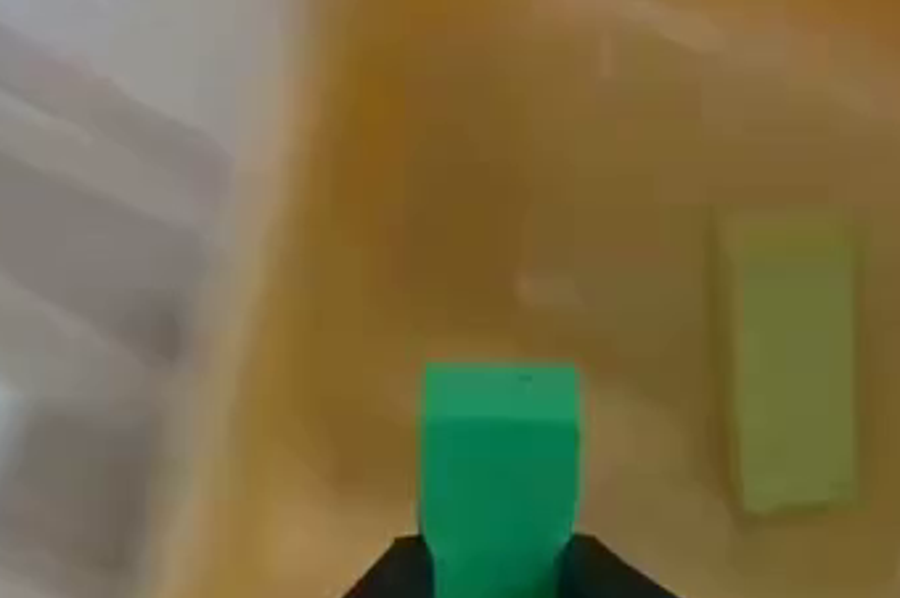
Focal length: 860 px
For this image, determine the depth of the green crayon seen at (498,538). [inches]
approximately 4.1 inches

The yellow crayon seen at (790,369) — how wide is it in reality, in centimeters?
approximately 2.2 centimeters

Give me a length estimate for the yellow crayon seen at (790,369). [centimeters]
approximately 5.1 centimeters

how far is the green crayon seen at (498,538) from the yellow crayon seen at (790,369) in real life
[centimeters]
approximately 7.3 centimeters

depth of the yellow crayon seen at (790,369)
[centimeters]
approximately 14.6 centimeters

